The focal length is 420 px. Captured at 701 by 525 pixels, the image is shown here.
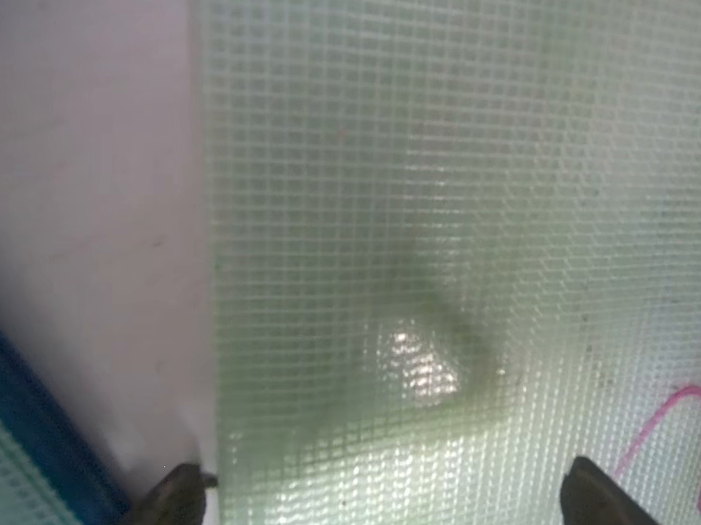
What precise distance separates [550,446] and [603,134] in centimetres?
8.5

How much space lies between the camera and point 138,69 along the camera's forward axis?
0.075 metres

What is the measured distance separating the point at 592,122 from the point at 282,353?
87 mm

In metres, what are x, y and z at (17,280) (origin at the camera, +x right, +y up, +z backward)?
(-0.061, -0.003, -0.083)

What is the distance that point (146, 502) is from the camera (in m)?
0.084

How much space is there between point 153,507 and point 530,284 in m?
0.093

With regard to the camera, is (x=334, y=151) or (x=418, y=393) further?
(x=418, y=393)

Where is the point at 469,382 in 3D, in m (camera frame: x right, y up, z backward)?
(0.032, -0.030, -0.111)

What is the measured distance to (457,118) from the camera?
0.087m

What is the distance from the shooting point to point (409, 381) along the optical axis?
108 mm

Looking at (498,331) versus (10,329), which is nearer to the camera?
(10,329)

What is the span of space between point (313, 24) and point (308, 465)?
0.095 metres

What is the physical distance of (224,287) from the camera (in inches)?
3.66

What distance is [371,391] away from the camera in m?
0.107

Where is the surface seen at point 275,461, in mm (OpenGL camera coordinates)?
(-18, -46, -107)

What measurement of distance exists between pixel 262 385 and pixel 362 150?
0.183ft

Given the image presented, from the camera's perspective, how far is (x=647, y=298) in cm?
11.1

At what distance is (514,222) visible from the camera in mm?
97

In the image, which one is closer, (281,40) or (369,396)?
(281,40)

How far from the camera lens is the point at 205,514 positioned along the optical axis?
10.3cm

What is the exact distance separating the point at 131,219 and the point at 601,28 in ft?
0.340
